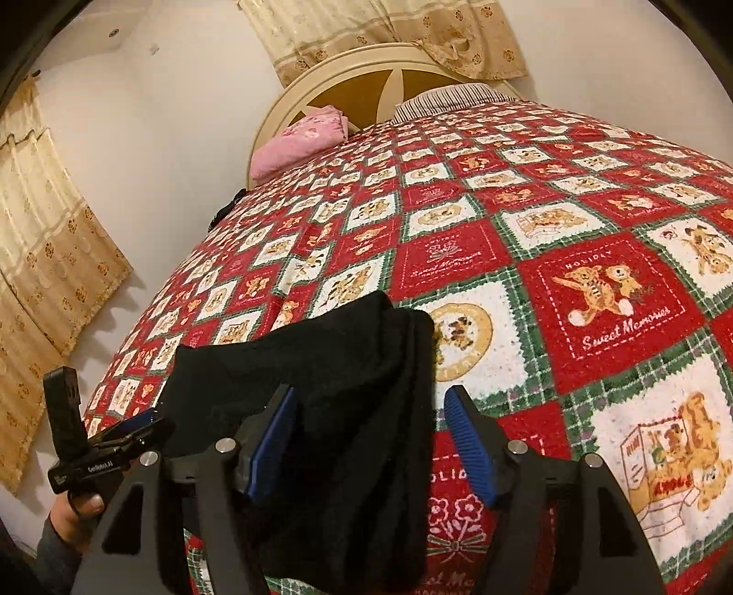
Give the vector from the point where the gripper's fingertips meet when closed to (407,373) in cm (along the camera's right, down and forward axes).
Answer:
(1.8, -0.8, 0.2)

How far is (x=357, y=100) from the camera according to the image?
133.2 centimetres

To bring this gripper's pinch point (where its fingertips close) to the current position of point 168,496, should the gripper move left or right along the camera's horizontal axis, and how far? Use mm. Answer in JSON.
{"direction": "left", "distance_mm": 54}

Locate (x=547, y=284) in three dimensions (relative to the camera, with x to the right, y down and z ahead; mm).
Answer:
(98, -16, 130)

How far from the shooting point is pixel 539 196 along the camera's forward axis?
0.755 feet

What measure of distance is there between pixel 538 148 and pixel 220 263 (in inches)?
27.24

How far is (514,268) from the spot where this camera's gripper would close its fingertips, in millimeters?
113

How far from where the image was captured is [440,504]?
0.297ft

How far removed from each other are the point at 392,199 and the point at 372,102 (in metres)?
1.44

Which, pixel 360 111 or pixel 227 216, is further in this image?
pixel 360 111

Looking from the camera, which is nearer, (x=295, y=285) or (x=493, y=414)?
(x=493, y=414)

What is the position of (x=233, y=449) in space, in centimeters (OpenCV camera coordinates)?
(-3.9, 3.9, 6.8)

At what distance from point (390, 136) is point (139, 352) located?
106.6 cm

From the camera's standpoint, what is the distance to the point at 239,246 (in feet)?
1.84

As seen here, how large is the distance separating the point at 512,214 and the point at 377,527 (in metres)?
0.25

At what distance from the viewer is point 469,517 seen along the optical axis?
8.1 cm

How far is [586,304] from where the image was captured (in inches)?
4.25

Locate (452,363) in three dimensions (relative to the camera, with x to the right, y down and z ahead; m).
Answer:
(0.041, 0.024, 0.132)

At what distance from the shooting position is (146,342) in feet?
1.58

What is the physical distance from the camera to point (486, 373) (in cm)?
11.8

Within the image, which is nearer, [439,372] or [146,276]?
[439,372]

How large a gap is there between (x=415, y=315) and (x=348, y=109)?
175.4cm

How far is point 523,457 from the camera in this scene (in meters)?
0.06

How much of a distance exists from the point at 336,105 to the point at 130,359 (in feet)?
5.51

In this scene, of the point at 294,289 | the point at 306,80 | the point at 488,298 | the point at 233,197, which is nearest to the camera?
the point at 488,298

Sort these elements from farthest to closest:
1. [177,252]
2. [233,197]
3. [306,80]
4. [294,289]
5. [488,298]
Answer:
[233,197]
[177,252]
[306,80]
[294,289]
[488,298]

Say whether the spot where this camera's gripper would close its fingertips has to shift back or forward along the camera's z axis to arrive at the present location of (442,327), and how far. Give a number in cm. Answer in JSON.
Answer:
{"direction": "forward", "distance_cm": 2.3}
